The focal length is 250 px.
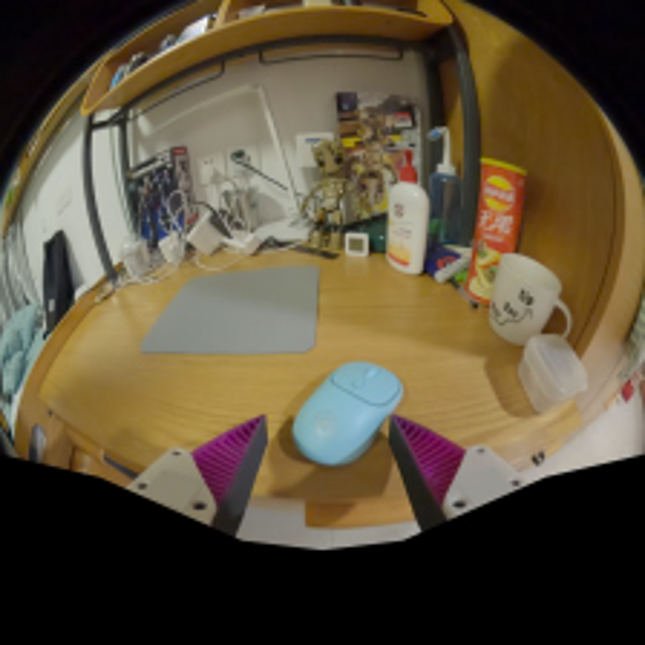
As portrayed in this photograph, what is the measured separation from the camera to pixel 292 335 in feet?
0.984

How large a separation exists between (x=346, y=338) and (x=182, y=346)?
0.214 m

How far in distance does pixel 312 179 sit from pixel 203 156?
0.317 metres

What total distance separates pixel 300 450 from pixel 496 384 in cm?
20.5

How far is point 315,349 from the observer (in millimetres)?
279

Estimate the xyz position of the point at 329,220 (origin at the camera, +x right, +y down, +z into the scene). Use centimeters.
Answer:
(1.4, -20.8, 48.8)

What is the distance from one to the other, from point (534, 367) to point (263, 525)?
964 millimetres

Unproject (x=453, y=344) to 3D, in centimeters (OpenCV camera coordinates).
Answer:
(15.2, 2.6, 26.6)

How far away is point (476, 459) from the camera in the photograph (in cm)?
8.3

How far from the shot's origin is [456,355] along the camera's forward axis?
0.826 ft

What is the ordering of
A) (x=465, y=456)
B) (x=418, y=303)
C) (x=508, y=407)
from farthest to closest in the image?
(x=418, y=303) > (x=508, y=407) > (x=465, y=456)

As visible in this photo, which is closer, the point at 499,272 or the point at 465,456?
the point at 465,456

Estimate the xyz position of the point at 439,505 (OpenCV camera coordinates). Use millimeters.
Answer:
(40, 64, 62)

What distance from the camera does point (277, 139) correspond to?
0.440m

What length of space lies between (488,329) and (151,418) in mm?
418

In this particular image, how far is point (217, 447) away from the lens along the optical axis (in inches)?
4.25

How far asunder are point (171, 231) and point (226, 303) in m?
0.405

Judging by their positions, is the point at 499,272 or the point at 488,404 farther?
the point at 499,272

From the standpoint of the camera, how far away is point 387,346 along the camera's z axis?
273mm

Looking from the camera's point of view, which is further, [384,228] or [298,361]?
[384,228]

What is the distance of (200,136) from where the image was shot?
475 mm

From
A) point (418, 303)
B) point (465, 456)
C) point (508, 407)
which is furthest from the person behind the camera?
point (418, 303)

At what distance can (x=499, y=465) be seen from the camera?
0.237ft
